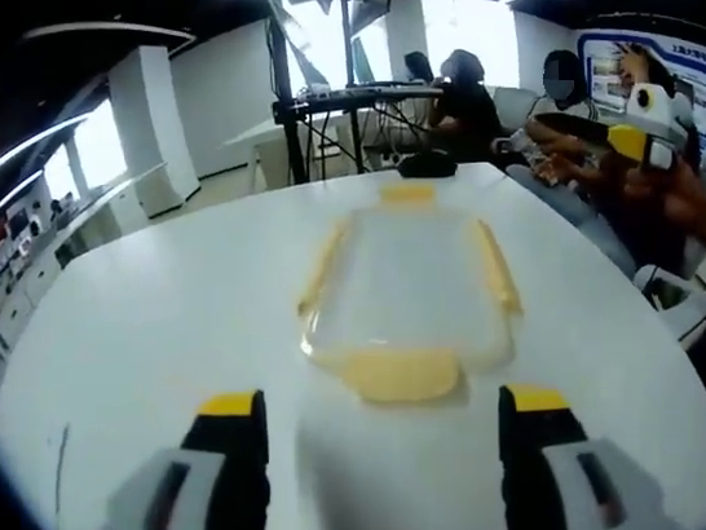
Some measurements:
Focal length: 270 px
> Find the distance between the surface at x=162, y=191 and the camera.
Its depth is about 3110mm.
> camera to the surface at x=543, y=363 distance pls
I'd estimate 131mm.
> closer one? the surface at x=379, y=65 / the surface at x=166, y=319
The surface at x=166, y=319 is nearer the lens.
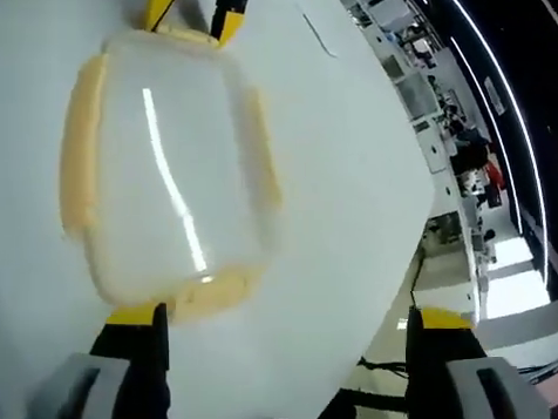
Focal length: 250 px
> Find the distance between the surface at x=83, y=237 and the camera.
Its depth is about 101mm.
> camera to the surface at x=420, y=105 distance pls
I'd estimate 1967mm.
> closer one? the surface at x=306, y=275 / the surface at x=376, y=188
The surface at x=306, y=275 is nearer the lens.
